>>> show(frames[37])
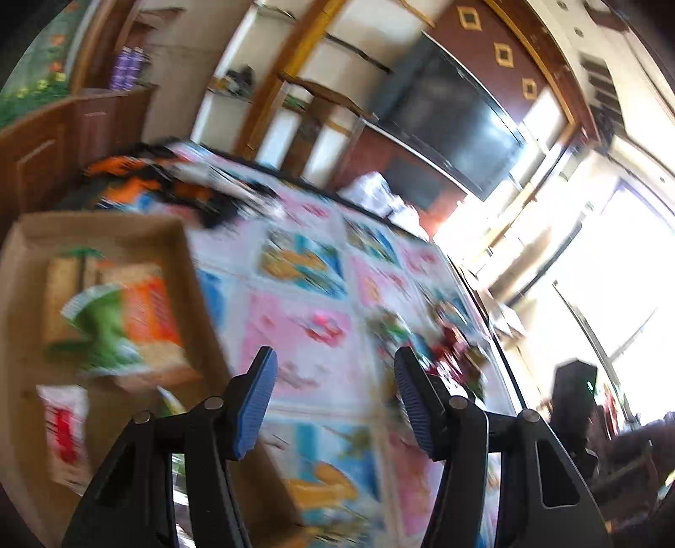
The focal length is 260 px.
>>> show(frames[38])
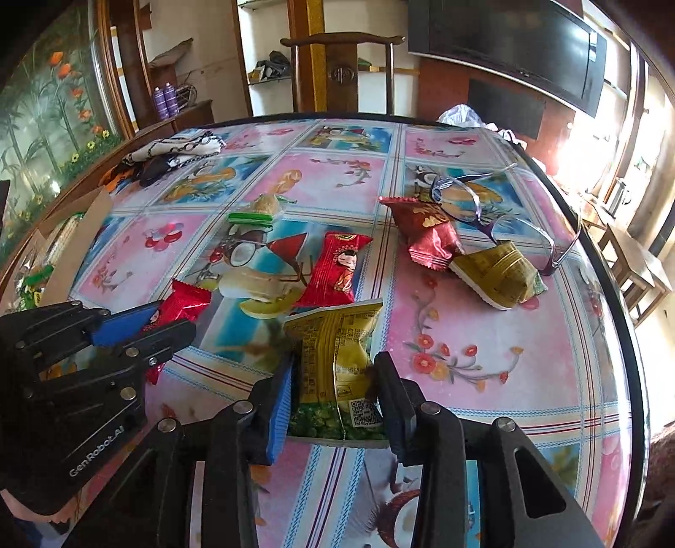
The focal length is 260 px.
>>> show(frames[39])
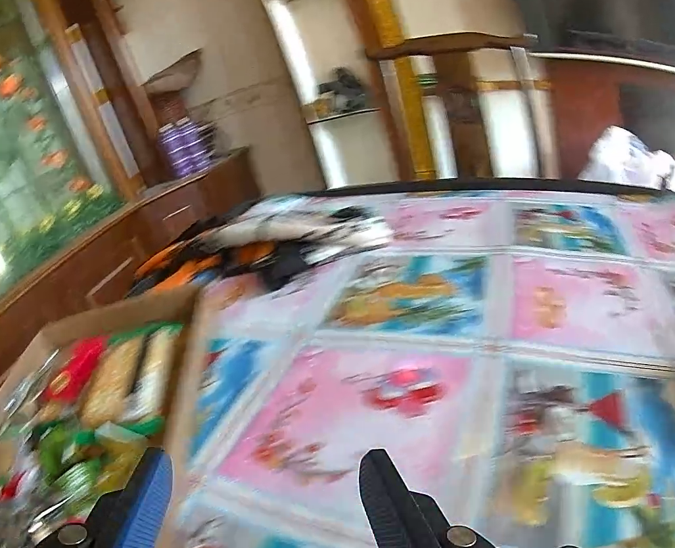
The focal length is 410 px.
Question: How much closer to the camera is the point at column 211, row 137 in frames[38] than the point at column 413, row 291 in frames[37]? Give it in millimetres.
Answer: 146 millimeters

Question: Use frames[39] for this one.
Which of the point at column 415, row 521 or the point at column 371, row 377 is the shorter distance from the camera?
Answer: the point at column 415, row 521

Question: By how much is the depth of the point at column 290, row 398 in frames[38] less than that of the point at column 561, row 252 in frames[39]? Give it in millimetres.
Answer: 246 millimeters

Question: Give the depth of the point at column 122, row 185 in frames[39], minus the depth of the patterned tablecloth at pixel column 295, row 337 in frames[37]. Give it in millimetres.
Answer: 995 millimeters

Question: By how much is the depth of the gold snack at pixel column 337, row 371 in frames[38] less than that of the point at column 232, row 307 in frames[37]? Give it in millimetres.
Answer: 144 millimeters

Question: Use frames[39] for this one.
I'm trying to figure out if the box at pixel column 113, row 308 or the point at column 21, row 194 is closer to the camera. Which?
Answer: the box at pixel column 113, row 308

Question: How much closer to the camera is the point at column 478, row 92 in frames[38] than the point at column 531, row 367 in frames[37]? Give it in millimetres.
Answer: 1220 millimeters

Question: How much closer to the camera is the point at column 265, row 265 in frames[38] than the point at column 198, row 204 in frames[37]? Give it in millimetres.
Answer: 129 millimeters

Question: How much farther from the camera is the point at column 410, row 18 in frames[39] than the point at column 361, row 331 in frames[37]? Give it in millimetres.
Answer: 917 millimeters

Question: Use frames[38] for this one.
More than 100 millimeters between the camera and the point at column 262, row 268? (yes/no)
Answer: yes

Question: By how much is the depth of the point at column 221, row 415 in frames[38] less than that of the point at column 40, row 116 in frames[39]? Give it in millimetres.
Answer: 931 millimeters

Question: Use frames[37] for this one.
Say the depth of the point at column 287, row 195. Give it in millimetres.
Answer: 486 millimeters

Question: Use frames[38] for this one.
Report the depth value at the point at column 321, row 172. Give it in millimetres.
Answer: 260 millimeters

